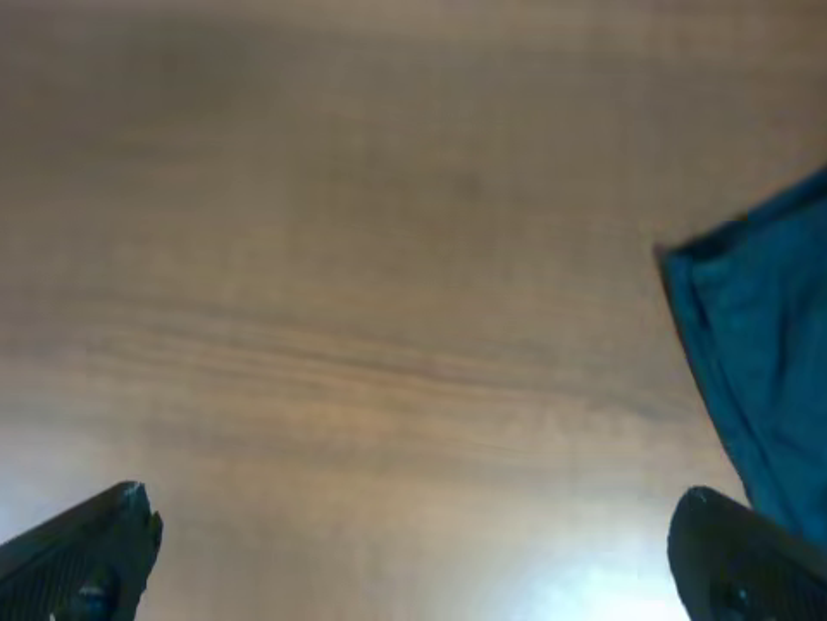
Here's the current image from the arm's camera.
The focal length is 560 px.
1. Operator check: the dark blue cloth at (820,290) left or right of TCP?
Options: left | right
right
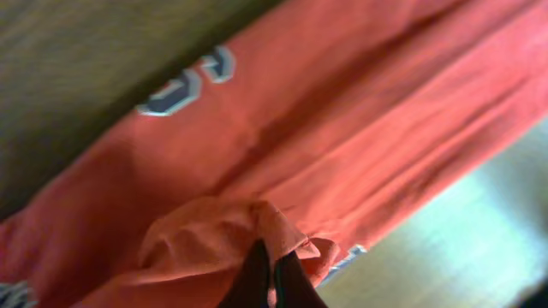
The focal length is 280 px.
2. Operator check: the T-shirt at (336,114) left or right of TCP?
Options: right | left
right
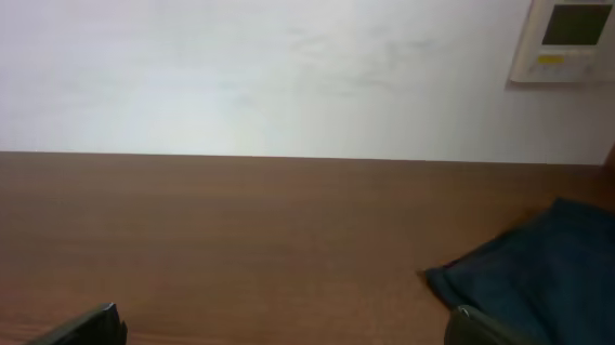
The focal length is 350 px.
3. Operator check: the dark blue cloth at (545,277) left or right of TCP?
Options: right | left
right
